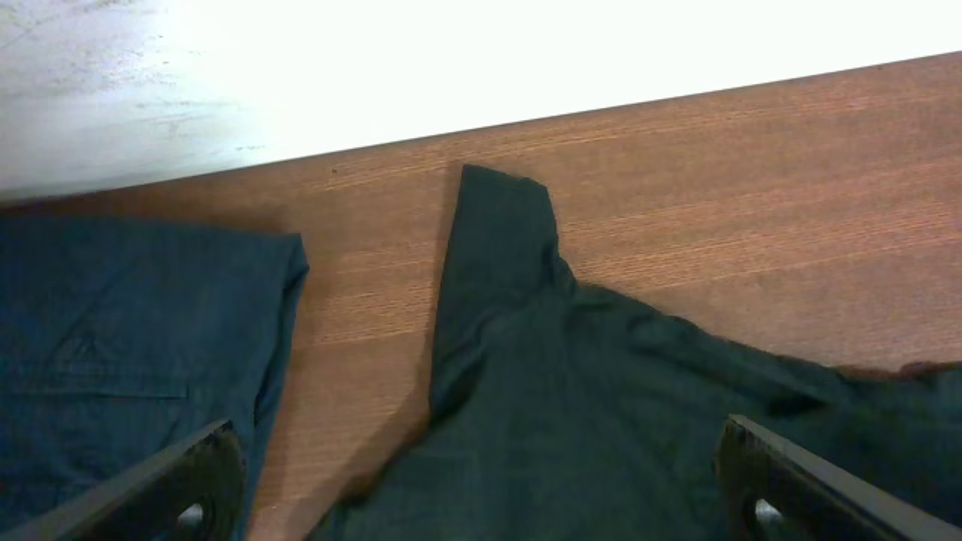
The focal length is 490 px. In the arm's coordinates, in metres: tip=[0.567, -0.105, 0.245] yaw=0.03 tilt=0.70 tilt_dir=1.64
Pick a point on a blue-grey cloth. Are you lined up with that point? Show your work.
Blue-grey cloth: at (148, 305)
Where the gripper would land if lowered vertically: (493, 406)
Gap right in the image: about -0.226 m
Gap up in the image: about 0.063 m
Image right, in the arm's axes = (cos(yaw), sin(yaw)) = (cos(0.03), sin(0.03)) = (1.000, 0.030)
Image up, in the arm's axes = (-sin(yaw), cos(yaw)) = (-0.030, 1.000)
Move = gap right * image right + gap up * image up = -0.226 * (1.000, 0.030) + 0.063 * (-0.030, 1.000) = (-0.228, 0.056) m
Target = tip + move = (0.567, -0.105) + (-0.228, 0.056) = (0.339, -0.049) m
Length of the move = sqrt((-0.228)^2 + 0.056^2) = 0.235 m
Lined up (within 0.02 m)? 0.235 >= 0.02, so no
